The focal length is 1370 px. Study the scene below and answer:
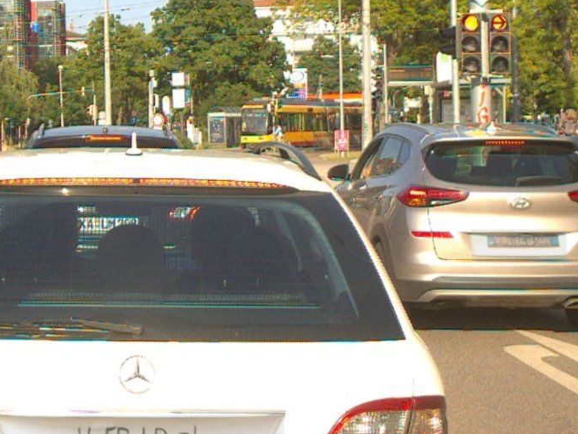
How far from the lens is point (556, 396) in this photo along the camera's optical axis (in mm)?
8592

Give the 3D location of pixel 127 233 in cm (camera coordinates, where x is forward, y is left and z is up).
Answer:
(350, 41, -4)

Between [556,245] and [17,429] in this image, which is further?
[556,245]

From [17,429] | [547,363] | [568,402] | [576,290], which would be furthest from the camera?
[576,290]

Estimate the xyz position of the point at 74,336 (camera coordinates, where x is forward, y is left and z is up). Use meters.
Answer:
(3.25, 0.51, -0.27)

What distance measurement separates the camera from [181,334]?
3352 millimetres

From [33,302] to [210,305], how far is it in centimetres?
44

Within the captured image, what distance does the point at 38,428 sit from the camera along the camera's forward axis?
3179 mm

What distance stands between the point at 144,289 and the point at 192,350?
190mm

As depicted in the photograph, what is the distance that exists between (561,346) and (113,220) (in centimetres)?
738

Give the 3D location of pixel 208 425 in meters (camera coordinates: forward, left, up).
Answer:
(3.35, 0.20, -0.48)

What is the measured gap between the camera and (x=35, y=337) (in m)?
3.29

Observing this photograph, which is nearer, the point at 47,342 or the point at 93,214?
the point at 47,342

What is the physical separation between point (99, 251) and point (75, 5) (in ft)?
170

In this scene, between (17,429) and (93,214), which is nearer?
(17,429)

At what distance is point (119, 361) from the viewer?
10.8ft

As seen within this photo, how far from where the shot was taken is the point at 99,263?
11.3 feet

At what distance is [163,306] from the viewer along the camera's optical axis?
344 cm

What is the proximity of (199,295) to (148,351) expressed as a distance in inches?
13.2

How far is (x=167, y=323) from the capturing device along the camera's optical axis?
3402mm

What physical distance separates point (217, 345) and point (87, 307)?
0.33 metres

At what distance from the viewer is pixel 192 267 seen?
3.55 m

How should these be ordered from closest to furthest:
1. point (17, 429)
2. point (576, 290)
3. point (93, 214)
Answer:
point (17, 429), point (93, 214), point (576, 290)
